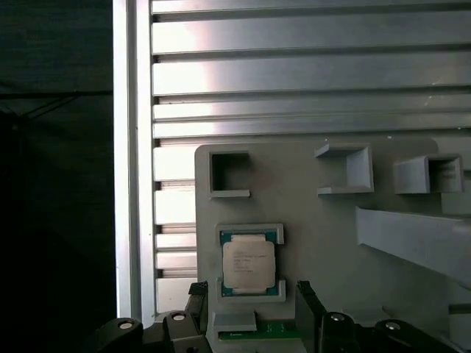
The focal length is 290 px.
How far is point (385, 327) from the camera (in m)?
0.107
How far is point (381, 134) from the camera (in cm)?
26.7
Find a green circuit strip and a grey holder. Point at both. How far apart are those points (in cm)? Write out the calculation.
Green circuit strip: at (275, 329), depth: about 24.1 cm
Grey holder: at (429, 173), depth: about 24.3 cm
Offset across the image: about 18.3 cm
Depth offset = 24.3 - 24.1 = 0.2 cm
Total distance = sqrt(offset across the image^2 + depth offset^2) = sqrt(18.3^2 + 0.2^2) = 18.3 cm
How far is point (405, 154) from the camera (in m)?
0.260
